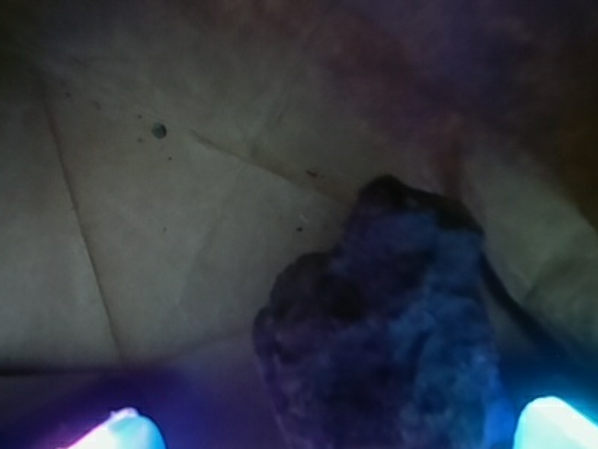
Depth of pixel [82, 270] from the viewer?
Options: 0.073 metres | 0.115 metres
0.073 metres
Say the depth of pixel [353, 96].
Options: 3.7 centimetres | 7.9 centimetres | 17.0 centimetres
7.9 centimetres
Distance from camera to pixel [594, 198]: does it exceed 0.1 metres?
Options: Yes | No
No
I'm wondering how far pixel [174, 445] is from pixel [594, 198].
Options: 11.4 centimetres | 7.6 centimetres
7.6 centimetres
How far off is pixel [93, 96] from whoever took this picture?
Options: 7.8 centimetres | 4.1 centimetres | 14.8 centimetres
7.8 centimetres
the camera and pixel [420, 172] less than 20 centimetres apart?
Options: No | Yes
Yes
